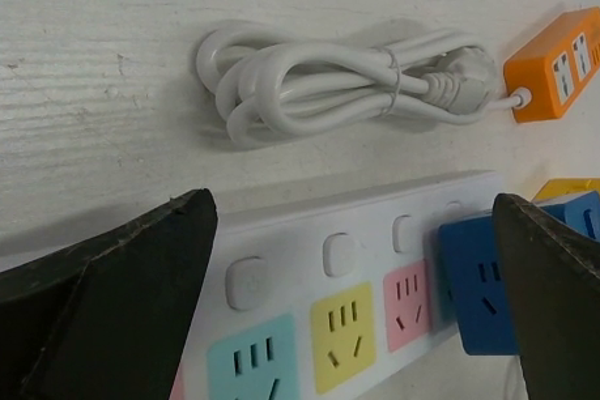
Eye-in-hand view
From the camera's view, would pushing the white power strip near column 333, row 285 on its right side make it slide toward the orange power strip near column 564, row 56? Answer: no
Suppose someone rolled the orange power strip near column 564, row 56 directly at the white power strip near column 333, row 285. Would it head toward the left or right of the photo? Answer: left
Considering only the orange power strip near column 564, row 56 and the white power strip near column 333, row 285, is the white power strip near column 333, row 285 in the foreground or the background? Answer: the foreground
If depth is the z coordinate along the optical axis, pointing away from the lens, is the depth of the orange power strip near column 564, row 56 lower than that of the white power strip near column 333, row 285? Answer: no
